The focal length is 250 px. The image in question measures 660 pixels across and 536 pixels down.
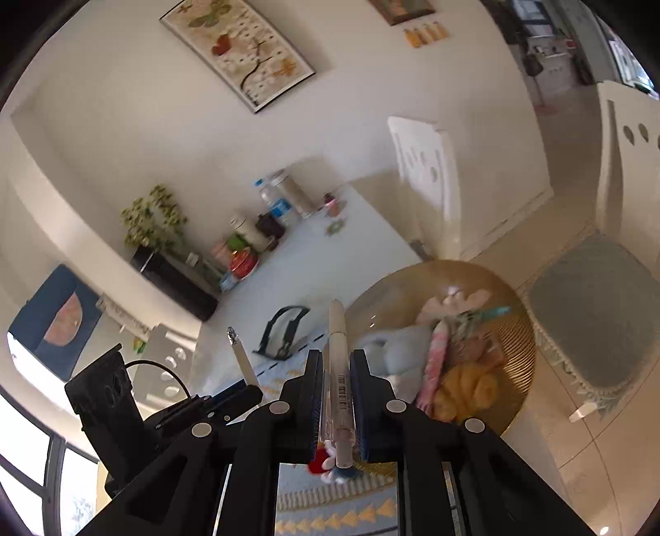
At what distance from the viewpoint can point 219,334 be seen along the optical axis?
0.769 metres

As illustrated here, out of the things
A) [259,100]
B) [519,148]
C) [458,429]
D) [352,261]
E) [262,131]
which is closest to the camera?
[458,429]

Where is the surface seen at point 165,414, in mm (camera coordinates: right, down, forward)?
(-169, 124, 193)

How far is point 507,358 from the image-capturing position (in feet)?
0.687

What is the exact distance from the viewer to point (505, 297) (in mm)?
229

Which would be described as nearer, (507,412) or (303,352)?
(507,412)

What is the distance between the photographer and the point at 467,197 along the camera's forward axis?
1.038 metres

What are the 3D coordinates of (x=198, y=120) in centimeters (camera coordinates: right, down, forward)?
(-47.3, -60.2, 65.2)

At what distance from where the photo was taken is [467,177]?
0.976 metres

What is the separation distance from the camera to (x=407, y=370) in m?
0.247

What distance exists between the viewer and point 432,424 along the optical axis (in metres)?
0.067

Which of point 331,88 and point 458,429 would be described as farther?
point 331,88

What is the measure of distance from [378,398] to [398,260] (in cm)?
42.2

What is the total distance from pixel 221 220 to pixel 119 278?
0.498 meters

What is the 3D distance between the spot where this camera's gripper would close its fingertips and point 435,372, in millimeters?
153

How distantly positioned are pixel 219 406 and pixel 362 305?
236 mm

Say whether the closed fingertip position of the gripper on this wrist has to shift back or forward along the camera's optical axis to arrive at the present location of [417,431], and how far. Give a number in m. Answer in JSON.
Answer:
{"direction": "back", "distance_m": 0.066}

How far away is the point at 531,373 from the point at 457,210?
0.438 meters

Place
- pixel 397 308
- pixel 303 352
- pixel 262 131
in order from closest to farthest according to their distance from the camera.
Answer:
1. pixel 397 308
2. pixel 303 352
3. pixel 262 131

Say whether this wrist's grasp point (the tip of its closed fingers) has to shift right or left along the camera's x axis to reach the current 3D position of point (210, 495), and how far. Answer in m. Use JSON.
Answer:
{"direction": "left", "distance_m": 0.033}

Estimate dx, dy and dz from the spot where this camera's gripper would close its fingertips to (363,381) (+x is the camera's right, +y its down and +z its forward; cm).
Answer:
(1.1, -0.2, -3.6)

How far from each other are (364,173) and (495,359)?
858mm

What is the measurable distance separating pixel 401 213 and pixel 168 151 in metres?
0.947

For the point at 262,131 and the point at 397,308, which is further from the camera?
the point at 262,131

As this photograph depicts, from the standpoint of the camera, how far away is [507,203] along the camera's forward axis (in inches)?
43.04

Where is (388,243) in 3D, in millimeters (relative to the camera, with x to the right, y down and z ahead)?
(119, -103, 531)

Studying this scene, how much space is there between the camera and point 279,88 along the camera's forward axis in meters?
0.643
